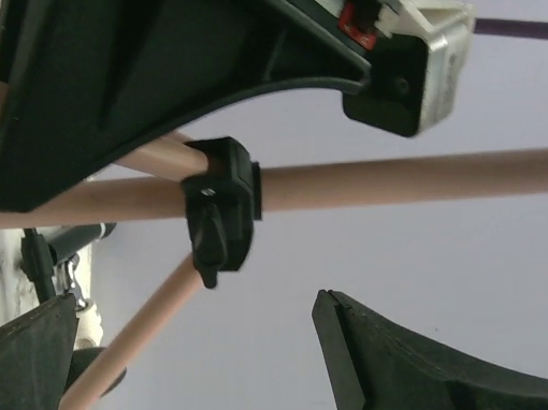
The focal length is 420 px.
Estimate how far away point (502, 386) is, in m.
0.061
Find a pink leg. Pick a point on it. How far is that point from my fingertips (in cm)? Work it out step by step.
Where the fingertips would meet: pixel (198, 298), depth ≈ 14.9 cm
Pink leg: pixel (184, 282), depth ≈ 18.1 cm
Ahead = object depth - fingertip depth = 18.1 - 14.9 = 3.2 cm
Right of the fingertips ≈ -0.7 cm
Down from the fingertips ≈ -0.3 cm
Total distance = sqrt(ahead^2 + right^2 + down^2) = sqrt(3.2^2 + (-0.7)^2 + (-0.3)^2) = 3.3 cm
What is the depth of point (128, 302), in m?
0.629
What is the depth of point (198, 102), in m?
0.123
